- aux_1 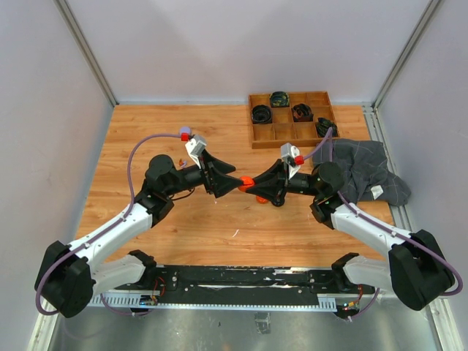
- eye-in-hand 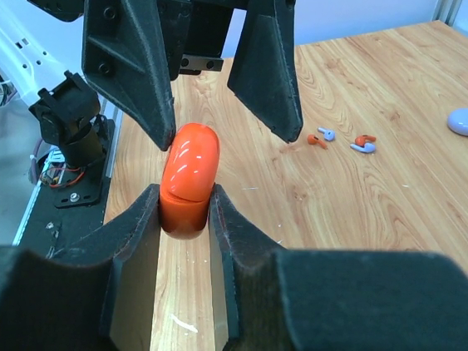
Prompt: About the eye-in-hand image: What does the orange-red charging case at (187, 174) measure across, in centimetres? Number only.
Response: 2.0

